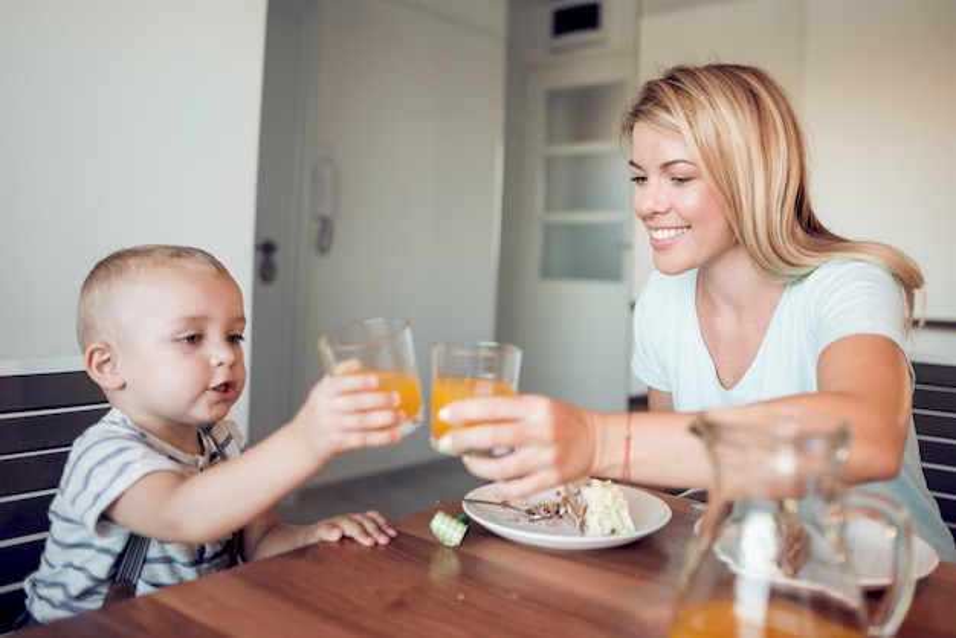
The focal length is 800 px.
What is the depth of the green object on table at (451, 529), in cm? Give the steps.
Opposite edges: (429, 528), (468, 528)
Physical span ≈ 5.2 cm
Span in the image = 468 − 429 = 39 px
Depth = focal length × physical span ÷ span in the image = 800 × 5.2 ÷ 39 = 106.7 cm
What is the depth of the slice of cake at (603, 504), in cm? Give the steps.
Opposite edges: (607, 480), (607, 536)
Physical span ≈ 7.5 cm
Span in the image = 536 − 480 = 56 px
Depth = focal length × physical span ÷ span in the image = 800 × 7.5 ÷ 56 = 107.1 cm
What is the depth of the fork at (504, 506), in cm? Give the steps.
Opposite edges: (463, 498), (552, 518)
Physical span ≈ 13.3 cm
Span in the image = √((552 − 463)² + (518 − 498)²) = 91 px
Depth = focal length × physical span ÷ span in the image = 800 × 13.3 ÷ 91 = 116.9 cm
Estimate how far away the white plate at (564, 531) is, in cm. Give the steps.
Opposite edges: (463, 511), (671, 515)
Physical span ≈ 29.1 cm
Span in the image = √((671 − 463)² + (515 − 511)²) = 208 px
Depth = focal length × physical span ÷ span in the image = 800 × 29.1 ÷ 208 = 111.9 cm
